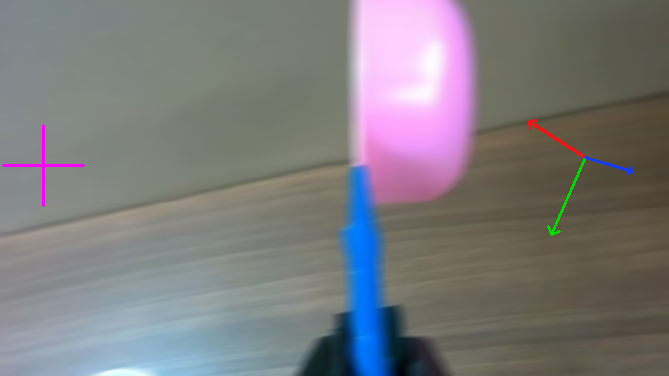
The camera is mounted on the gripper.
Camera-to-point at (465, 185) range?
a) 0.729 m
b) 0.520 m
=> b) 0.520 m
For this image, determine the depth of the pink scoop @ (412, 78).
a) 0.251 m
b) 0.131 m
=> b) 0.131 m
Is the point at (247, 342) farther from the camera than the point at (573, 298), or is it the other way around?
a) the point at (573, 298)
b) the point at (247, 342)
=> b) the point at (247, 342)
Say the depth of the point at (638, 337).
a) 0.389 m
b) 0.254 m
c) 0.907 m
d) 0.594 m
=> a) 0.389 m
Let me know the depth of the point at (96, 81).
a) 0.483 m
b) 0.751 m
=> a) 0.483 m
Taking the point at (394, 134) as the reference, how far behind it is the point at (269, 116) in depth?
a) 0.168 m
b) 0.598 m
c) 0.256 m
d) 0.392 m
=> d) 0.392 m
